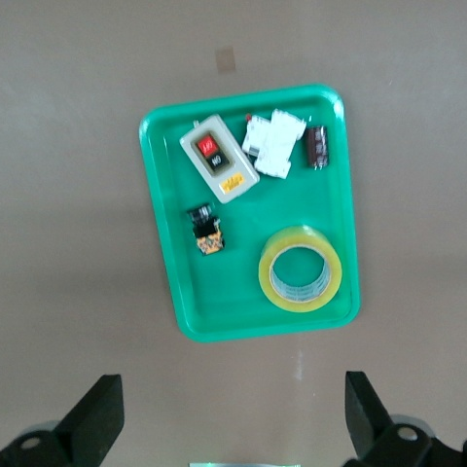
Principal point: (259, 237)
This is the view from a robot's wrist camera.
Q: To reach the yellow tape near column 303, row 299, what x, y, z offset in metres should be added to the fingertip position? Axes are the camera's: x right, y down, z forward.
A: [0.069, 0.022, 0.351]
